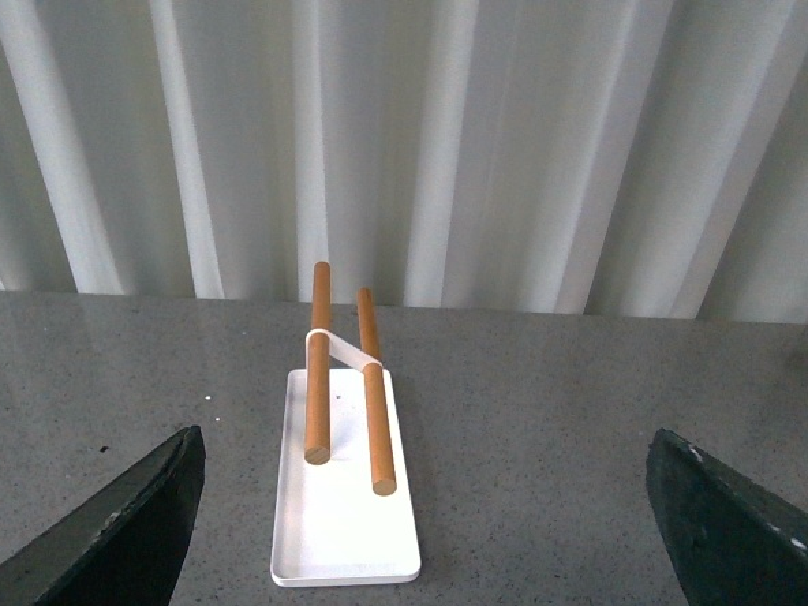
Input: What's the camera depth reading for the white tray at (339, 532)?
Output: 42 centimeters
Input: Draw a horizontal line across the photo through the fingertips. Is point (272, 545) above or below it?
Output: below
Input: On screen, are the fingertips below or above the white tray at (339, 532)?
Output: above
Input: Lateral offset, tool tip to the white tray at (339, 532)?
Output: 3 centimeters to the left
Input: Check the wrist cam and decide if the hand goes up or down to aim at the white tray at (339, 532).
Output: down
